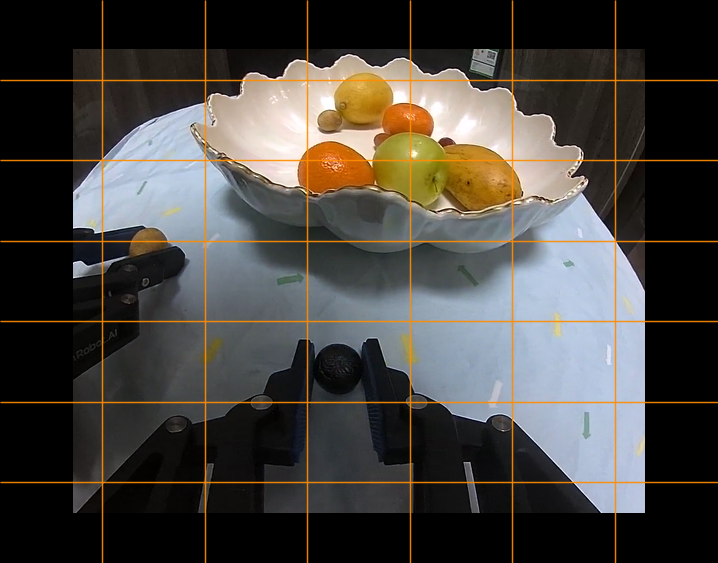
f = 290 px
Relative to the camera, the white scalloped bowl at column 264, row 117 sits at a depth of 20.8 cm.
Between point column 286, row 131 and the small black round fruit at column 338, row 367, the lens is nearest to the small black round fruit at column 338, row 367.
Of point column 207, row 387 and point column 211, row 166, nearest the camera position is point column 207, row 387.
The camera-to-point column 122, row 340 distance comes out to 7.9 cm.
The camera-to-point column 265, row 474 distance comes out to 9.1 cm.
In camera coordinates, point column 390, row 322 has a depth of 13.9 cm.
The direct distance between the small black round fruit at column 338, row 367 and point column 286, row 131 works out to 21.1 cm.
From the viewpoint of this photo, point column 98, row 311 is 7.5 cm away.
